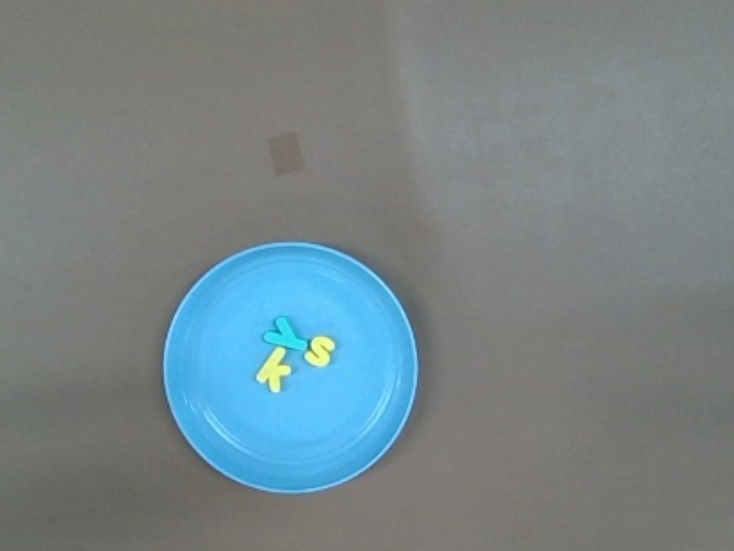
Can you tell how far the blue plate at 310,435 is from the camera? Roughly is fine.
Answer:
Measured from the camera, the blue plate at 310,435 is 56 centimetres away.
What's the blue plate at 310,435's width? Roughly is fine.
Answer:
The width of the blue plate at 310,435 is 20 centimetres.
